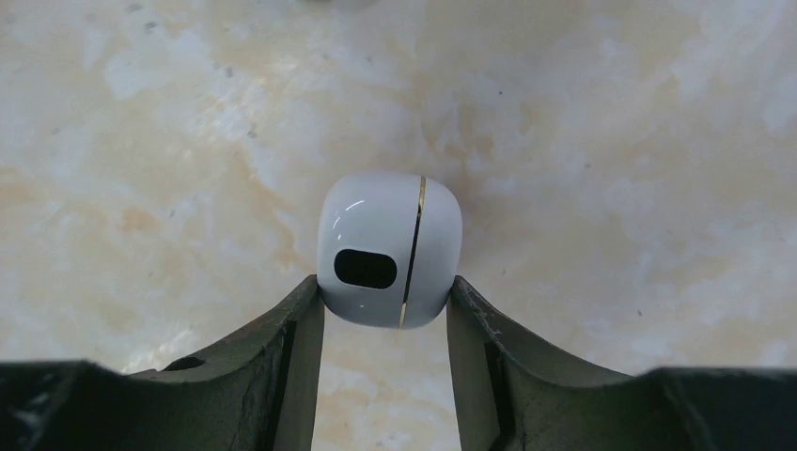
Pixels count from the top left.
From the image, the width of the white earbud @ (391,215) is estimated at four centimetres.
From the viewpoint of this photo, the white earbud @ (391,215) is twelve centimetres away.
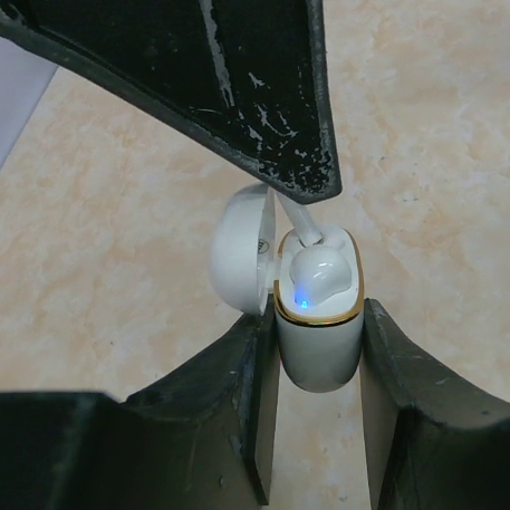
From the viewpoint of this photo, the white rounded earbud @ (321,271) is twelve centimetres away.
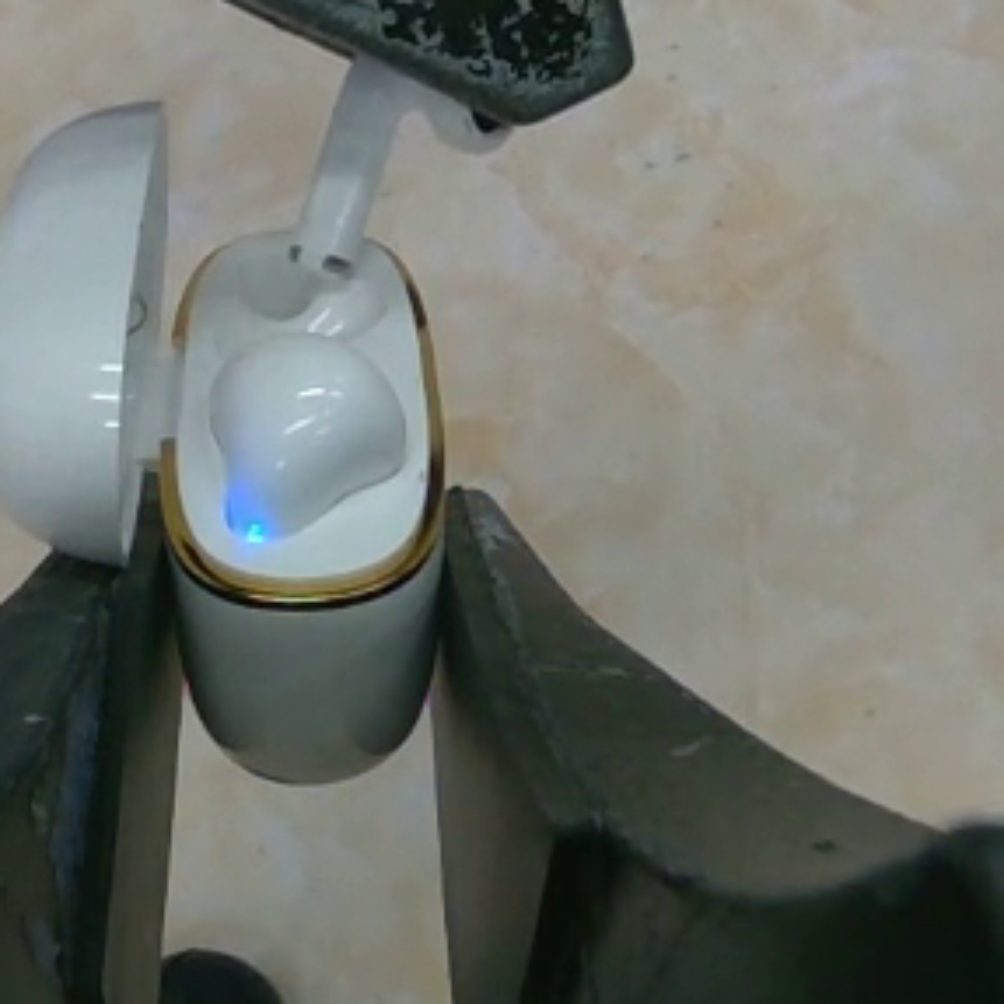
From the viewpoint of this photo, the glossy white charging case @ (302,596) is eleven centimetres away.
